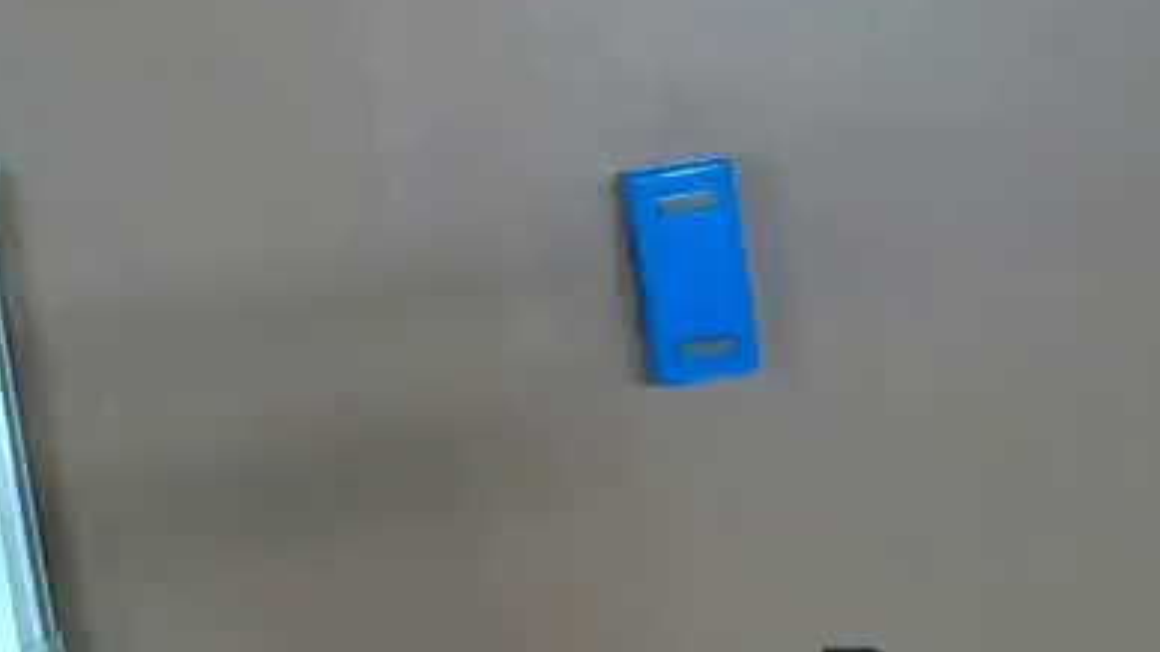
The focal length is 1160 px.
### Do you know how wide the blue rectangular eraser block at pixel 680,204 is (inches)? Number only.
2.1

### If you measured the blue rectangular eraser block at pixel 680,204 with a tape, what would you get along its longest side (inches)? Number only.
4.3

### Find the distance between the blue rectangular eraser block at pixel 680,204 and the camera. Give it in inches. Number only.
22.2

